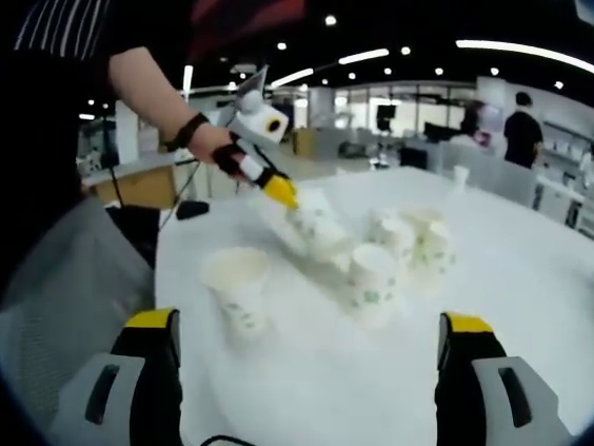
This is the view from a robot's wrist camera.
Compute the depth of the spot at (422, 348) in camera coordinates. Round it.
approximately 0.20 m
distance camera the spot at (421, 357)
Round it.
approximately 0.18 m
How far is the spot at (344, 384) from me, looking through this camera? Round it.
approximately 0.17 m
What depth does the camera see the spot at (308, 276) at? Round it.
approximately 0.33 m
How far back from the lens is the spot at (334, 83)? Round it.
approximately 4.94 m
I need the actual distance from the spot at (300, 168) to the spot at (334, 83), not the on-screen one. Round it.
approximately 2.66 m
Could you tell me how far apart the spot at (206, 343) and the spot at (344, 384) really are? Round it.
approximately 0.16 m
